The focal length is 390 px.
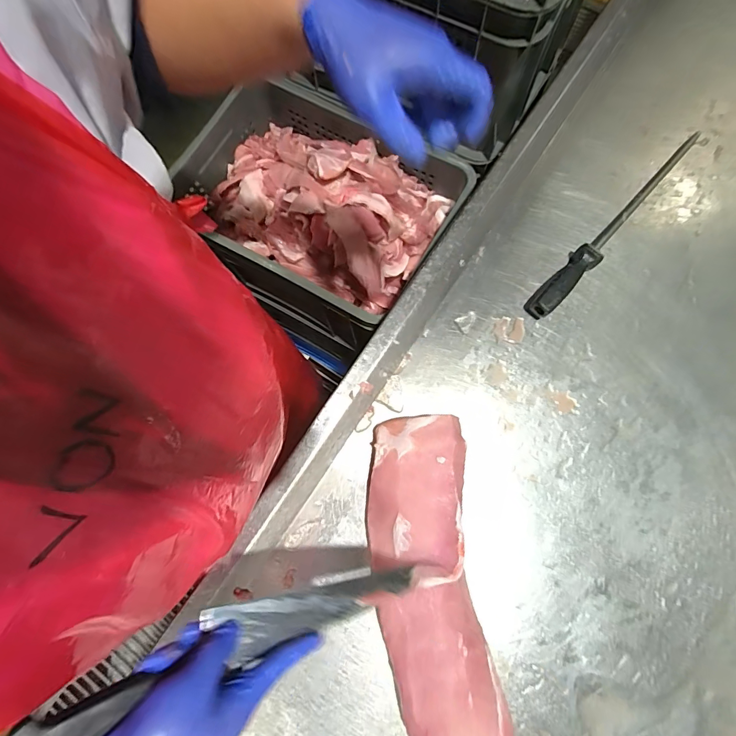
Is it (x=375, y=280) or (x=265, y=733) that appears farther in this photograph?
(x=375, y=280)

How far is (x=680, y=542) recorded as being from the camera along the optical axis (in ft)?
1.621

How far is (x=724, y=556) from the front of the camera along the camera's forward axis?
1.593ft

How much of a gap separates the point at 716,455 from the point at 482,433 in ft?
0.996

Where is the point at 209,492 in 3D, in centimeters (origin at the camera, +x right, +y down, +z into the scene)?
(-13.3, 10.4, 32.9)

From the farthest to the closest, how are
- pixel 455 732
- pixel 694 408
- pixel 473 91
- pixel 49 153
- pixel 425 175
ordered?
pixel 425 175 → pixel 694 408 → pixel 455 732 → pixel 473 91 → pixel 49 153

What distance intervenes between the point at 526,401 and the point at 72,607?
50.9 centimetres

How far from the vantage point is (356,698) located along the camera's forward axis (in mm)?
464

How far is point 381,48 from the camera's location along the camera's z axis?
281 mm

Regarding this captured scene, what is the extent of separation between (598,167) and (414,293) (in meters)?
0.373

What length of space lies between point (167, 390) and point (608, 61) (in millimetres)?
850

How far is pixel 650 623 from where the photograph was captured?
0.470 m

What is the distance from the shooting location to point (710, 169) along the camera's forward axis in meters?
0.622

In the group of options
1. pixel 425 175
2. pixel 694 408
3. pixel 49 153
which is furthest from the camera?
pixel 425 175

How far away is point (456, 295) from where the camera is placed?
577 millimetres

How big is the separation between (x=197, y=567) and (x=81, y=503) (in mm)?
199

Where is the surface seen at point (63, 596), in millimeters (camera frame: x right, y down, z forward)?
(-172, 129, 221)

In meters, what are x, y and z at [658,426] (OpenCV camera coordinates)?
(0.391, 0.079, 0.530)

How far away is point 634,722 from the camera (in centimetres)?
44.8

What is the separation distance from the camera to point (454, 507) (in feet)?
1.514

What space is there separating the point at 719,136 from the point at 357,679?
37.85 inches

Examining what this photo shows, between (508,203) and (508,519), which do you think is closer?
(508,519)

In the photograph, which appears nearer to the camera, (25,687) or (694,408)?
(25,687)
